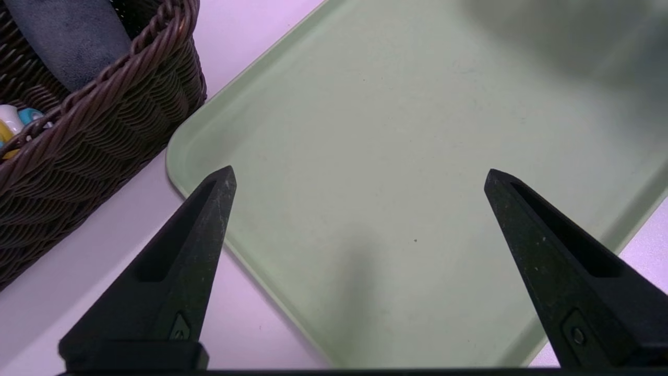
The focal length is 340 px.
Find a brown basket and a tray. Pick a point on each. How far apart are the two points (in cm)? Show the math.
Brown basket: pixel (117, 119), depth ≈ 19.5 cm
Tray: pixel (388, 103), depth ≈ 25.2 cm
Offset across the image ≈ 16.9 cm
Depth offset = 25.2 - 19.5 = 5.7 cm
Straight-line distance = √(offset across the image² + depth offset²) = √(16.9² + 5.7²) = 17.8 cm
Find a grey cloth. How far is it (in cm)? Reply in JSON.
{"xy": [73, 30], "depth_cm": 21.8}
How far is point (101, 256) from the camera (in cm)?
24.5
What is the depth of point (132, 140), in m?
0.223
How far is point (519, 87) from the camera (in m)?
0.242
